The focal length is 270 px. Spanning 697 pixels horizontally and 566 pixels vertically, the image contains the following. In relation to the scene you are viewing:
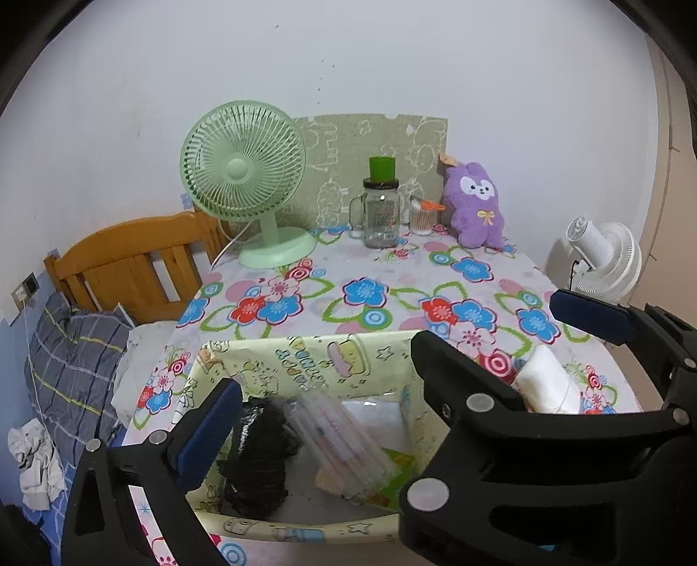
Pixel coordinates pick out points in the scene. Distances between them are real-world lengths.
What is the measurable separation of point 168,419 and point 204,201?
0.35 metres

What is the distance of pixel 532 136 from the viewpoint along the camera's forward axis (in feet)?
1.65

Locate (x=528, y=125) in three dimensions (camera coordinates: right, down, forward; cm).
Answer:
(48.2, -48.8, 48.6)

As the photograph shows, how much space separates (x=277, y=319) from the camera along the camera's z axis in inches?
15.46

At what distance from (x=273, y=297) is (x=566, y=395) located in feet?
1.44

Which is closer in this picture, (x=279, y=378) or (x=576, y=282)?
(x=279, y=378)

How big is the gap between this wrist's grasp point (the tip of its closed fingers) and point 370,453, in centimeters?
9.0

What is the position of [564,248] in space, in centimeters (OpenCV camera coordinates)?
(76.3, -20.0, 72.2)

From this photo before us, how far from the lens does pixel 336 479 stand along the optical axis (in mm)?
170

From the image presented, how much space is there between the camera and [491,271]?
0.47 m

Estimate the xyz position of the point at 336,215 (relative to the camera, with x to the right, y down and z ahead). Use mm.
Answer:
(-37, -225, 651)

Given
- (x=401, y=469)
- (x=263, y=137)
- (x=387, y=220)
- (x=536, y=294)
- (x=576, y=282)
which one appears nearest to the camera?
(x=401, y=469)

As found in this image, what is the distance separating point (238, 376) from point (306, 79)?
1.987 ft

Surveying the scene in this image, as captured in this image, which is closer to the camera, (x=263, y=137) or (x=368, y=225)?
(x=263, y=137)

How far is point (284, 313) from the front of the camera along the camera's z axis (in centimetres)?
40.2

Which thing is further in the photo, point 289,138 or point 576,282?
point 576,282

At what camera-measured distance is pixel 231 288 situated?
18.42 inches

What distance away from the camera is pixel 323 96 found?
18.36 inches

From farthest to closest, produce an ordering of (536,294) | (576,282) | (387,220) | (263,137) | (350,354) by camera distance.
(576,282), (387,220), (536,294), (263,137), (350,354)

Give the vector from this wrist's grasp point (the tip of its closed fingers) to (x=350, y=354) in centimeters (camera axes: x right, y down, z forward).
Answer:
(-0.1, 0.8, 9.3)

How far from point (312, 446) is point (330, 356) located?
3.04 inches

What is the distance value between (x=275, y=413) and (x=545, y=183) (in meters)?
0.88

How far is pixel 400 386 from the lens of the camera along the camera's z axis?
0.818ft

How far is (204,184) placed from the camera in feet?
1.19

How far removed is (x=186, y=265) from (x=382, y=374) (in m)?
0.68

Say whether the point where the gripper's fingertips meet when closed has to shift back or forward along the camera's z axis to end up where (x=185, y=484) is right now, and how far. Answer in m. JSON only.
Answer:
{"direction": "back", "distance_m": 0.073}

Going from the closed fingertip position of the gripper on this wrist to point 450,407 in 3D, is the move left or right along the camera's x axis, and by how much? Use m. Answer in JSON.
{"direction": "right", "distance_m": 0.026}
